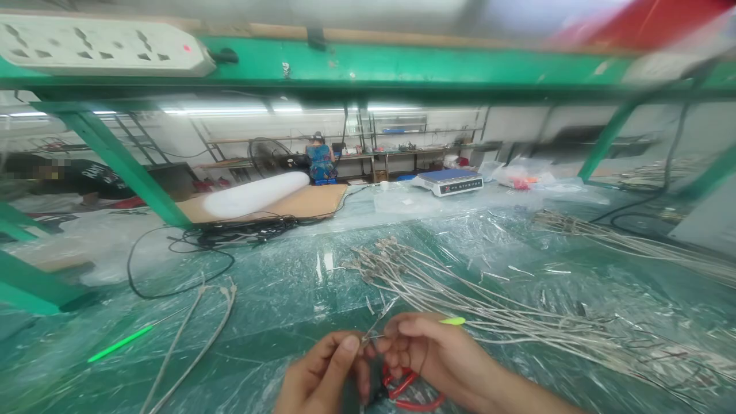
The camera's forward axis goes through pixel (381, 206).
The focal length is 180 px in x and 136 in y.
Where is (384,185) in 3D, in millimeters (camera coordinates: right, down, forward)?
(17, -163, 1024)

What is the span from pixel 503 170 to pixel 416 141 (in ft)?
8.91

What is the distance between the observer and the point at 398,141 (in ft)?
10.81

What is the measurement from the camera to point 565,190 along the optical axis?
80.5 centimetres

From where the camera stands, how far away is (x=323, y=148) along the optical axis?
2.38 meters

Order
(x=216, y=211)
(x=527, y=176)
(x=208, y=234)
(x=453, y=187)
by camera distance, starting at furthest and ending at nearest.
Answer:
(x=527, y=176) → (x=453, y=187) → (x=216, y=211) → (x=208, y=234)

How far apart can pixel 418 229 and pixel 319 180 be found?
213.6 cm

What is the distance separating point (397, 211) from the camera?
2.428 feet

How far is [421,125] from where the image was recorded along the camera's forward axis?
3.45 metres

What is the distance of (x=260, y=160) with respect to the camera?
1.27m

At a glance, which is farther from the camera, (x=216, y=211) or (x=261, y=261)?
(x=216, y=211)

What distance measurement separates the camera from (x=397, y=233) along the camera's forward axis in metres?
0.58

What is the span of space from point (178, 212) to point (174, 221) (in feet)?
0.14

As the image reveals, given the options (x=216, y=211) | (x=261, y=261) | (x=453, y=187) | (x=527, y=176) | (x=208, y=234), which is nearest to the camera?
(x=261, y=261)

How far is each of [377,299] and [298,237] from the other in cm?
37.5

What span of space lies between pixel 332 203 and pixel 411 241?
0.47 m

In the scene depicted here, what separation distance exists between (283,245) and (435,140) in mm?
3710

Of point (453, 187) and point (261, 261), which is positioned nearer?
point (261, 261)

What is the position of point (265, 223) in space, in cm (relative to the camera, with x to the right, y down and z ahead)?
(-41.7, 8.1, 64.8)

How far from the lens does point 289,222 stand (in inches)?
25.73

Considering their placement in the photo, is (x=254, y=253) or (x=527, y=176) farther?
(x=527, y=176)

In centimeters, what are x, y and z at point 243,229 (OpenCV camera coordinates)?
(-47.9, 10.5, 62.1)

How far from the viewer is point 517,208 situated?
724mm
